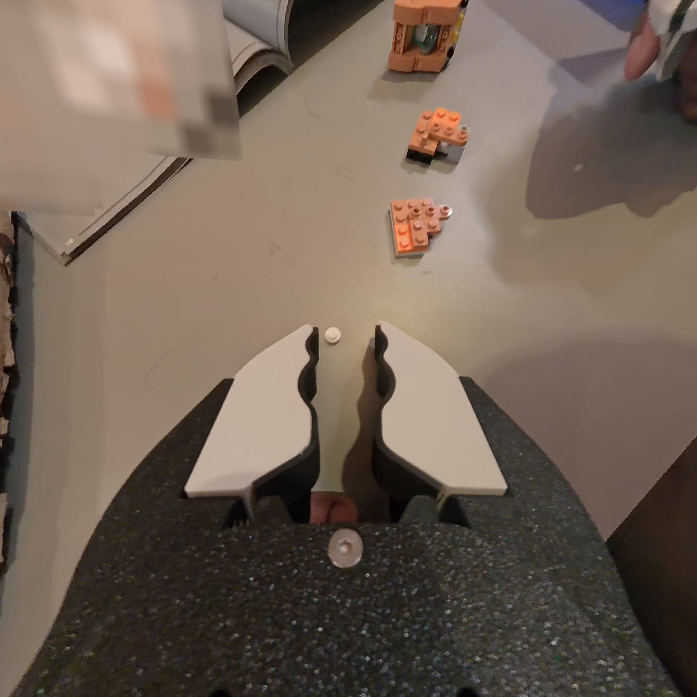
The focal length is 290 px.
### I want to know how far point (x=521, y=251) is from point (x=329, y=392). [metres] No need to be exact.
around 0.13 meters

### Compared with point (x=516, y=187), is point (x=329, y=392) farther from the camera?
no

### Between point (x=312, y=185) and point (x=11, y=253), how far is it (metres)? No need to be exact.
around 0.16 meters

